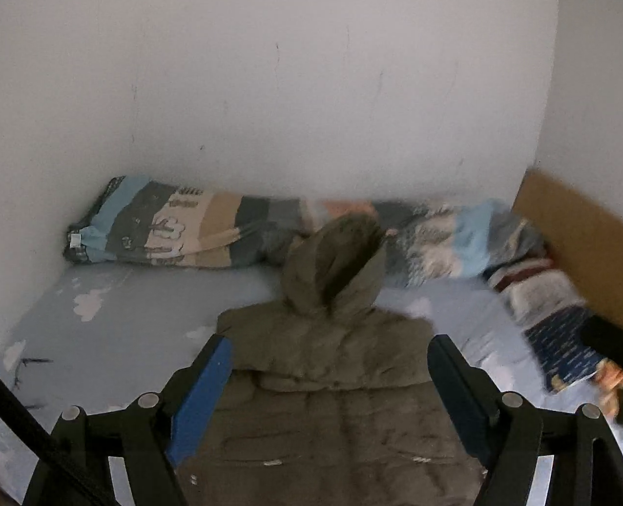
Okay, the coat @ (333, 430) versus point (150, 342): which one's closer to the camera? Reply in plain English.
For the coat @ (333, 430) versus point (150, 342), closer to the camera is the coat @ (333, 430).

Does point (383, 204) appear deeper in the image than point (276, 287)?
Yep

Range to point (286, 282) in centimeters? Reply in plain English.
The camera is separated from point (286, 282) by 76.0 cm.

